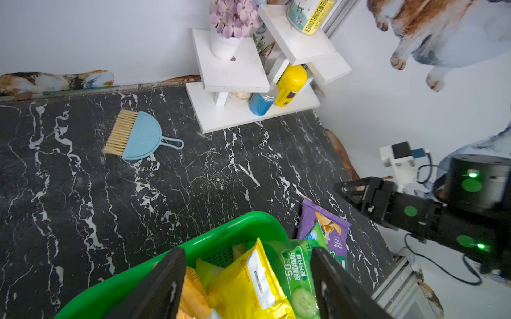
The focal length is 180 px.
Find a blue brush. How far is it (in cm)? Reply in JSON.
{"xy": [135, 137], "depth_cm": 41.7}
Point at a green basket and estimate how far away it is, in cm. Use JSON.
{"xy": [210, 246], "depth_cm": 34.3}
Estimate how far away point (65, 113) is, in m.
0.391
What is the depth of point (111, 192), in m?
0.369
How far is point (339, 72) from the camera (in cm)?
53.2
